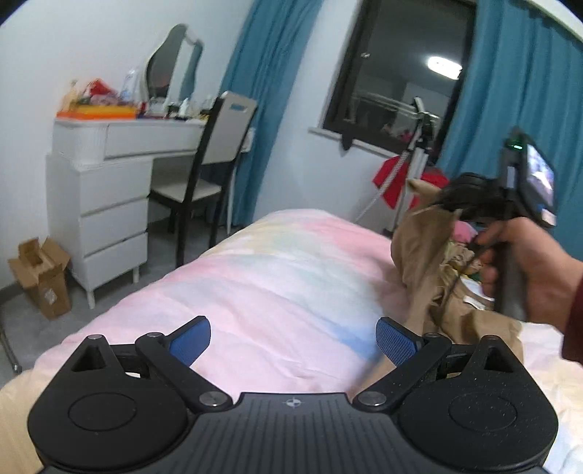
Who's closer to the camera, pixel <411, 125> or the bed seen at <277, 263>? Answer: the bed seen at <277, 263>
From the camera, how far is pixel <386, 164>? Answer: 129 cm
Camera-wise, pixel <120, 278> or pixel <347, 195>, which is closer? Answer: pixel <120, 278>
